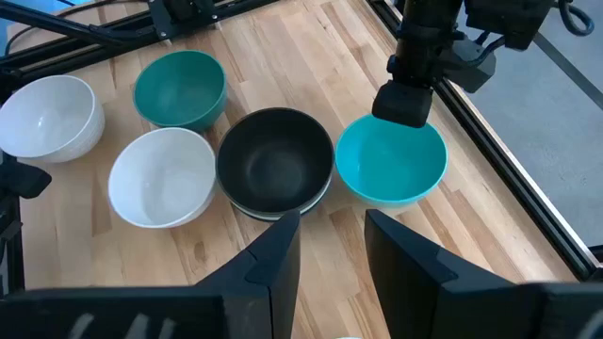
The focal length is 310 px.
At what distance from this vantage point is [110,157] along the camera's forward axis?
52.9cm

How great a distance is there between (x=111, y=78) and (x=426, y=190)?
61.1cm

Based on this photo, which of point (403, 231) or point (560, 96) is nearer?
point (403, 231)

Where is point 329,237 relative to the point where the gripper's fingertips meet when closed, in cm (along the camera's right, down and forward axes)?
(2.4, 8.2, 35.5)

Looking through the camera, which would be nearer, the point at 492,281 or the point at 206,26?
the point at 492,281

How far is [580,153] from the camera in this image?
4.664ft

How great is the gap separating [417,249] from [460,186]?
0.467 metres

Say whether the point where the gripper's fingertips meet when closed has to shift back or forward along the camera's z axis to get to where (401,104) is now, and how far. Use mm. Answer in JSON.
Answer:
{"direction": "forward", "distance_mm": 239}

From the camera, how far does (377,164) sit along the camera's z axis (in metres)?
0.461

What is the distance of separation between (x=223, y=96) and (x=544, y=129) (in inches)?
64.12

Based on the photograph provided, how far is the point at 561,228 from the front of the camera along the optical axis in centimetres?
44.2

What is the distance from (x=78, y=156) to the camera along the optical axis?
50.7cm

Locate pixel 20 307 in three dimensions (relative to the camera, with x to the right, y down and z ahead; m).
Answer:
(-0.033, 0.016, 0.036)

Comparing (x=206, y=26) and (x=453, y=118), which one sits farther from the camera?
(x=206, y=26)

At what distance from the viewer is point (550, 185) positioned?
1359 millimetres

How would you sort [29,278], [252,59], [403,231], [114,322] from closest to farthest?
[114,322], [403,231], [29,278], [252,59]

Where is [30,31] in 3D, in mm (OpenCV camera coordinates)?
(-592, -298, 654)

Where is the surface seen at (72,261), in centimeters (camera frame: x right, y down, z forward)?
(-35.7, 13.8, 46.3)

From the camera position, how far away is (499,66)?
1.659 meters

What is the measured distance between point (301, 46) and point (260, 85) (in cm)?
12.1

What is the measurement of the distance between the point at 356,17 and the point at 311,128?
349 mm

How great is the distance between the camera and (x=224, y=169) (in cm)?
41.9

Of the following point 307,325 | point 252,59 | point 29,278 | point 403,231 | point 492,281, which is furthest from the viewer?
point 252,59

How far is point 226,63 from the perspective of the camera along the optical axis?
0.604 meters

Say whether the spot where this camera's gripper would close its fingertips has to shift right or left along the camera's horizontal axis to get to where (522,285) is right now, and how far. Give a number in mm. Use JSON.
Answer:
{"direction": "right", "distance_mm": 17}

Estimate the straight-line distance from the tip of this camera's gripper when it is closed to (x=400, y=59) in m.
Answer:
0.316

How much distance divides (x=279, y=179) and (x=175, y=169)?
0.174m
